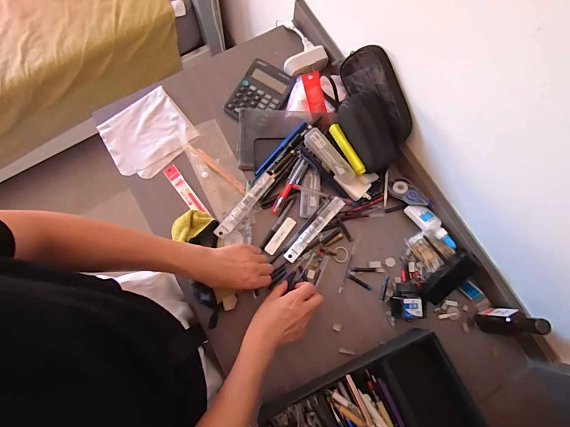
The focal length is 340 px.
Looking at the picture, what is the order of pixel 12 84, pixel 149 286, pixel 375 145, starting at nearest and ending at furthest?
1. pixel 149 286
2. pixel 375 145
3. pixel 12 84

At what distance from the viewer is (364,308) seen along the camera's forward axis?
620 mm

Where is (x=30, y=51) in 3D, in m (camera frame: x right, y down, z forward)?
(-0.800, -0.511, 1.058)

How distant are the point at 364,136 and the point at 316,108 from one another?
0.363 ft

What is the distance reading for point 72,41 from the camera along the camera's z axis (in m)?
1.09

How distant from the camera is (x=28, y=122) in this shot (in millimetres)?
1221

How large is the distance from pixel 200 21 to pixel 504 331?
4.247 feet

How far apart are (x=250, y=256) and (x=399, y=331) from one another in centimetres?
30.3

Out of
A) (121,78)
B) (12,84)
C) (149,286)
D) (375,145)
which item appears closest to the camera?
(149,286)

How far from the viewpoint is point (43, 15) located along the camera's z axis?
111.0 cm

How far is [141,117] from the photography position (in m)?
0.69

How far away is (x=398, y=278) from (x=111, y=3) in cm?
124.8

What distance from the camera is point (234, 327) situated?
0.59 metres

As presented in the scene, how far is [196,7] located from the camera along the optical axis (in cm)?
116.9

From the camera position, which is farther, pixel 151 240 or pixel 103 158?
pixel 103 158

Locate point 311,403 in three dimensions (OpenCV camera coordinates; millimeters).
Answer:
(44, 312, 551)

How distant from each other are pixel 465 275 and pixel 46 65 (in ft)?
4.27

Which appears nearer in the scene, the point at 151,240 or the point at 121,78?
the point at 151,240

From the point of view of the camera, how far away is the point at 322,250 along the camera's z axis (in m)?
0.64

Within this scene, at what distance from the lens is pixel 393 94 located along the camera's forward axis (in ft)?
1.97

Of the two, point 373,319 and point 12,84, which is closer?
point 373,319

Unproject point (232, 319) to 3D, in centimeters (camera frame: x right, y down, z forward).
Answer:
(-9.3, 18.8, 59.5)

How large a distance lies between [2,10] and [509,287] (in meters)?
1.61
